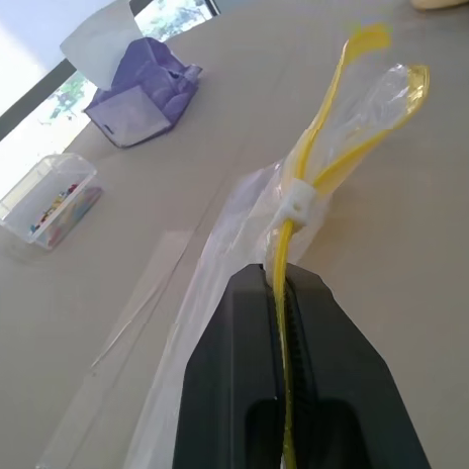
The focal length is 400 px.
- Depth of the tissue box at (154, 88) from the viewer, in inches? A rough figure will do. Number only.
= 16
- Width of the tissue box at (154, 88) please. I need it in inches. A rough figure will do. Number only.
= 3
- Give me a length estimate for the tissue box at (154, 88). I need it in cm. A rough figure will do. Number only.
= 12
